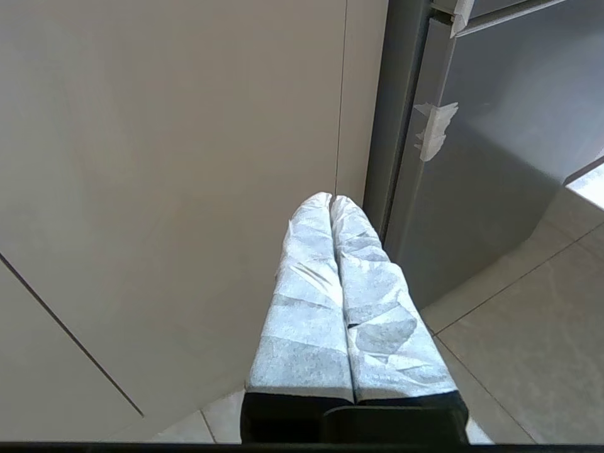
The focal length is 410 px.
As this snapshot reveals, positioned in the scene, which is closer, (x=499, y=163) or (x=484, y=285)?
(x=499, y=163)

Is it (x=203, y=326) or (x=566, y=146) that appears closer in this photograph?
(x=203, y=326)

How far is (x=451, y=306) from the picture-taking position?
1.063 metres

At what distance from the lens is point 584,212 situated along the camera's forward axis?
1.247 m

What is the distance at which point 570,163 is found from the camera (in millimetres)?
961

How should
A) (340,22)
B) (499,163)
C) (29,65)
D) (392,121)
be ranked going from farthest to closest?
1. (499,163)
2. (392,121)
3. (340,22)
4. (29,65)

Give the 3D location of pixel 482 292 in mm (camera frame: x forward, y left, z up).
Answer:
(1089, -479, -175)

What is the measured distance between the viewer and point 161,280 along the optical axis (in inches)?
23.13

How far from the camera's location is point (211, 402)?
3.003 ft

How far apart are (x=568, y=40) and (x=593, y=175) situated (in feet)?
3.157

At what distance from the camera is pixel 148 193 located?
48.1 centimetres

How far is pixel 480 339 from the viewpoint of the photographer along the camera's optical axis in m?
1.009

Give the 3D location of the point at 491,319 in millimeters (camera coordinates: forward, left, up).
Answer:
(1040, -479, -238)

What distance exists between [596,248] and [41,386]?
1.369 m

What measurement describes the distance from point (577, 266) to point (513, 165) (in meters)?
0.545

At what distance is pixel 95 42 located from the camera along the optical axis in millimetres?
351

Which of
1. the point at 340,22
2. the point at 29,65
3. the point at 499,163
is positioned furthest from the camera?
the point at 499,163

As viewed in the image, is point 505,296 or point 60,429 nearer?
point 60,429

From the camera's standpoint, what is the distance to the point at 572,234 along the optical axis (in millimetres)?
1196

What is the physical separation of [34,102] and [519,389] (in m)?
1.057

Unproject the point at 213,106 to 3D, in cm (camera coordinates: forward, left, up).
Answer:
(45.5, 10.0, 13.4)

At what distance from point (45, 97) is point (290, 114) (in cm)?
26.9

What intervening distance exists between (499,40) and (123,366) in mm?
737
